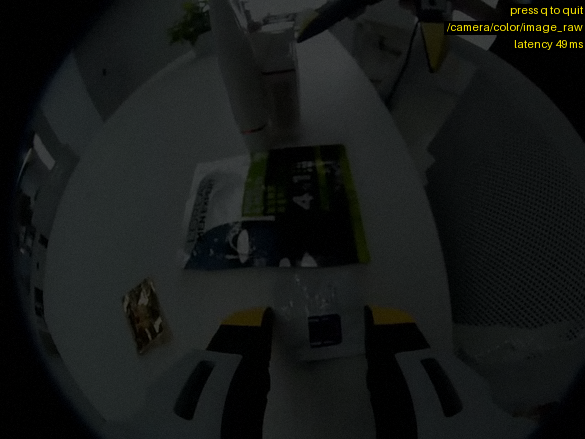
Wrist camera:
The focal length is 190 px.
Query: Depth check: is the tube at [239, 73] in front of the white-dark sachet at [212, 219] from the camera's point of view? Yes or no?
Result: Yes
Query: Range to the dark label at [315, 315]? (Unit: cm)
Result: 12.1cm
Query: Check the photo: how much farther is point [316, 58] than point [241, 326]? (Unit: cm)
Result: 24.6cm
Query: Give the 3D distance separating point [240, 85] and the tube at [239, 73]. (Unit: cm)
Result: 1.1cm
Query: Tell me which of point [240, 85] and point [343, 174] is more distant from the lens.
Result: Point [343, 174]
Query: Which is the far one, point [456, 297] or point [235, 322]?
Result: Point [456, 297]
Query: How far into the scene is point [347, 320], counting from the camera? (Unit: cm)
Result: 11.8cm
